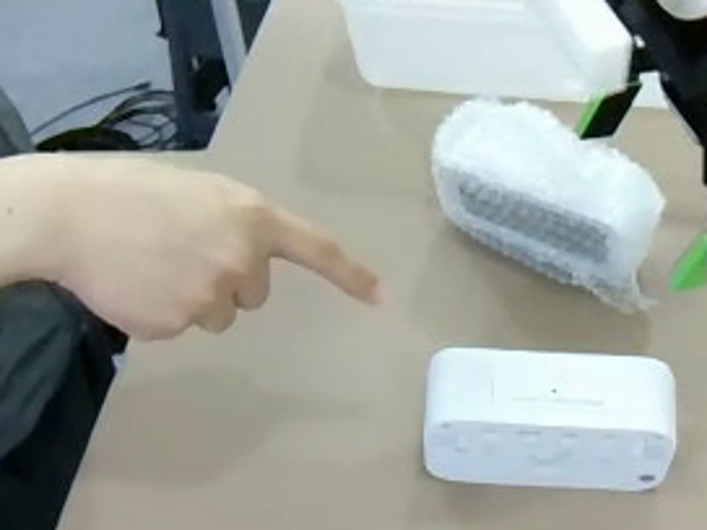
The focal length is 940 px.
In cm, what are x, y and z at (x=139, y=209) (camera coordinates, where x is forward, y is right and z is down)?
(40.5, -9.3, -2.5)

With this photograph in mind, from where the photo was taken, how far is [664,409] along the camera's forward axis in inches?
18.67

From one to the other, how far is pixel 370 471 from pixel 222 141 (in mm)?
333

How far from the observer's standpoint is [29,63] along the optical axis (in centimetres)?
258.8

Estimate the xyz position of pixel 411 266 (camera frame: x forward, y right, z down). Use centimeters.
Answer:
(65.1, 4.0, 0.1)

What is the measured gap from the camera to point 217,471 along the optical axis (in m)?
0.550

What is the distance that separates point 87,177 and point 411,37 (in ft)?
1.285

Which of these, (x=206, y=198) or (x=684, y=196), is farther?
(x=684, y=196)

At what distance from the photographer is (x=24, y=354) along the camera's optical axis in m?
0.670

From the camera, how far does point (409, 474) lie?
539 millimetres

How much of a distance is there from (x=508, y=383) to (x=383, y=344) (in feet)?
0.428

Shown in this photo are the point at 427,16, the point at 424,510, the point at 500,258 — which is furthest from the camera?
the point at 427,16

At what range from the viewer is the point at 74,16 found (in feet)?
9.000

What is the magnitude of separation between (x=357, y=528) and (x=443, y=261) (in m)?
0.210

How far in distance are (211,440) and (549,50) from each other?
0.390m

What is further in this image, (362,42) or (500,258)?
(362,42)

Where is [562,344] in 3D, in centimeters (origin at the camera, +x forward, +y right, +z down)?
(59.3, 13.4, 4.9)

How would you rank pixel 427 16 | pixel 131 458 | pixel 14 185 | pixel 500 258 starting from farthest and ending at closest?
1. pixel 427 16
2. pixel 500 258
3. pixel 131 458
4. pixel 14 185

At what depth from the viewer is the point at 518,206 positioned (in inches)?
23.61

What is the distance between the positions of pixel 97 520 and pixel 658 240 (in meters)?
0.423

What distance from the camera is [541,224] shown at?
59.6 centimetres

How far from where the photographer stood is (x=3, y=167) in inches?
15.81

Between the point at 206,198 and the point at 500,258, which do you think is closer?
the point at 206,198
